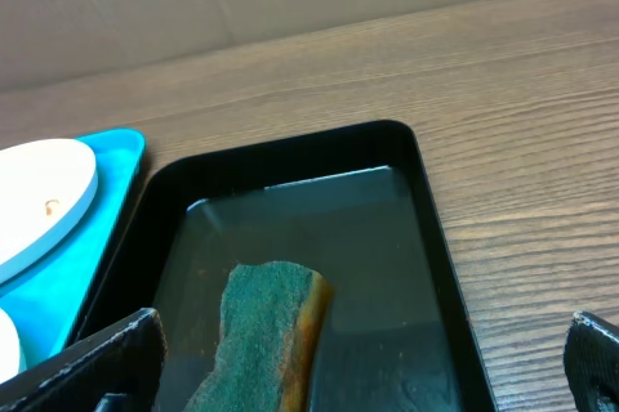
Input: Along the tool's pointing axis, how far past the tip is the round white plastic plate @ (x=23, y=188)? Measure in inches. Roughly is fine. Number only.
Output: 10
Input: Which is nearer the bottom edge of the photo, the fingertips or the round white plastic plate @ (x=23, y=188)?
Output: the fingertips
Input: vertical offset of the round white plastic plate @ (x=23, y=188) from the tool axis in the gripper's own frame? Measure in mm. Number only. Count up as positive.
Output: -91
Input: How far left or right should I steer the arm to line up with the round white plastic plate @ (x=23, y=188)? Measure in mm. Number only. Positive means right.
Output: -306
